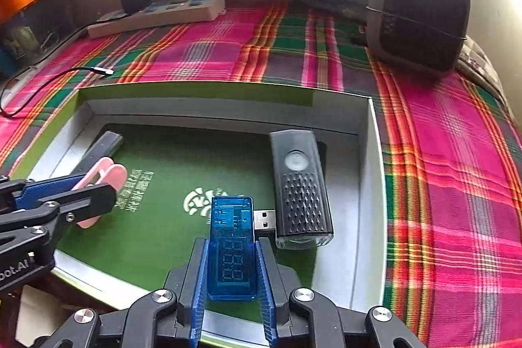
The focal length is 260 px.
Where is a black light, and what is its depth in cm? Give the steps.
Pixel: (299, 189)
Endpoints: (274, 190), (325, 187)
Size in pixels = sqrt((325 - 274)^2 + (190 - 187)^2) = 51 px
True size: about 2.6 cm
Distance from the camera = focal length * true size / size in pixels = 260 * 2.6 / 51 = 13.3 cm
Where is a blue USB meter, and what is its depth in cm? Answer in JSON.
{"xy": [232, 248], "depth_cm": 11.9}
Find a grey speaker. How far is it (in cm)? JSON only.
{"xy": [418, 9], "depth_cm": 15.8}
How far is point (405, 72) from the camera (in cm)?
21.7
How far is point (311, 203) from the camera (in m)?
0.120
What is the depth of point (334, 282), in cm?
11.8
